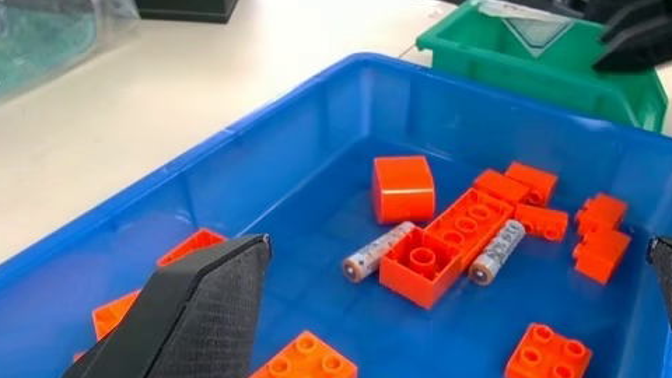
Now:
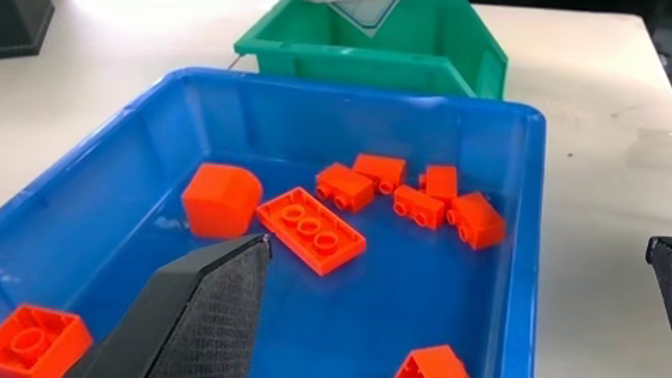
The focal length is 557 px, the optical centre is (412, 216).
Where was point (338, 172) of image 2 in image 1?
[492, 174]
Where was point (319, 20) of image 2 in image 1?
[490, 32]
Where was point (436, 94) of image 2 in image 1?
[601, 118]
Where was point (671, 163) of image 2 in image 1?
out of view
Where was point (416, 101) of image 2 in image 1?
[582, 121]
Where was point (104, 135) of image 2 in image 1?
[295, 95]
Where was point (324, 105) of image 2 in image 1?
[490, 109]
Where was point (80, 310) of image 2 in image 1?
hidden
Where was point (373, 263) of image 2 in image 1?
[516, 265]
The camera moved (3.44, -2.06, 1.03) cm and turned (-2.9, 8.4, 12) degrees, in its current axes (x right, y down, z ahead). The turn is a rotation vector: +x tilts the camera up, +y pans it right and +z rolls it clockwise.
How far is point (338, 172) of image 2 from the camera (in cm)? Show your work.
In image 1: (492, 174)
Lens distortion: small
Corrected for the turn = (492, 174) rotated by (2.9, -8.4, -12) degrees = (397, 139)
Disparity in x = 397 - 338 = 59 px
Pixels from centre = 397 - 412 = -15 px
Depth = (focal length * move right - pixels from centre * move ahead) / disparity = (557 * 3.44 - (-15) * 1.03) / 59 = (1916.08 - (-15.45)) / 59 = 1931.53 / 59 = 32.7 cm
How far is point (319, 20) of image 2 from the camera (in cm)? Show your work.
In image 1: (490, 32)
Lens distortion: small
Corrected for the turn = (490, 32) rotated by (2.9, -8.4, -12) degrees = (366, -3)
Disparity in x = 366 - 319 = 47 px
Pixels from centre = 366 - 412 = -46 px
Depth = (focal length * move right - pixels from centre * move ahead) / disparity = (557 * 3.44 - (-46) * 1.03) / 47 = (1916.08 - (-47.38)) / 47 = 1963.46 / 47 = 41.8 cm
